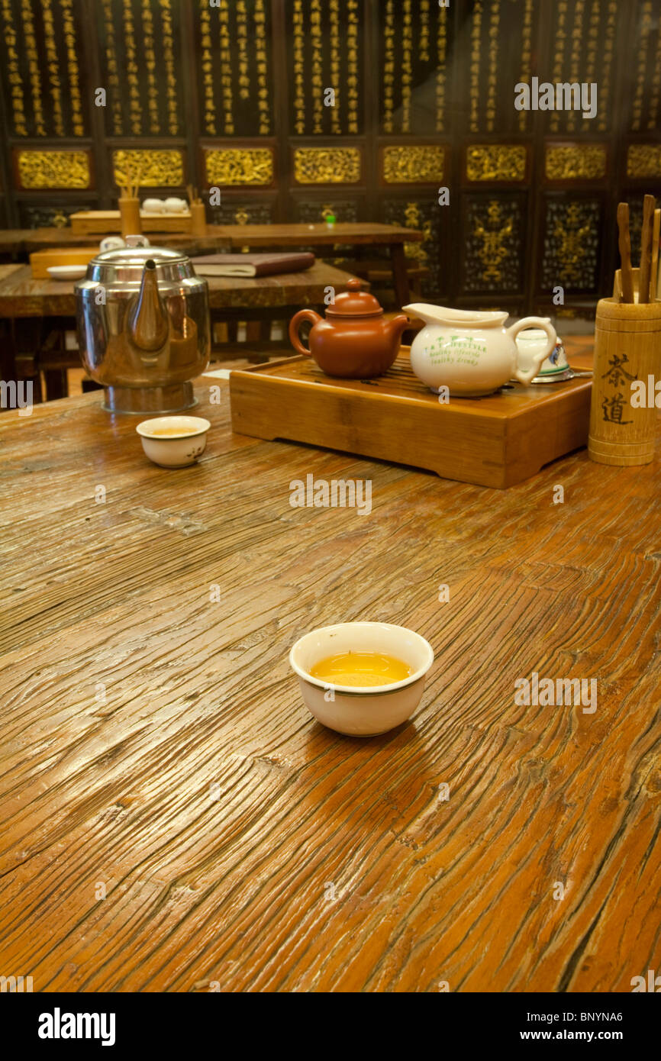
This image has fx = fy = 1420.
What's the z-distance of the brown clay teapot seen at 351,335 from the camera?
1.3m

What's the z-distance of the brown notebook on table from the camera?
2.3m

Need the farther of the spot at pixel 46,679 and the bamboo tea tray from the camera.
The bamboo tea tray

Work out how far the stainless steel kettle seen at 143,328 is from the bamboo tea tray seen at 414,420.
0.3m

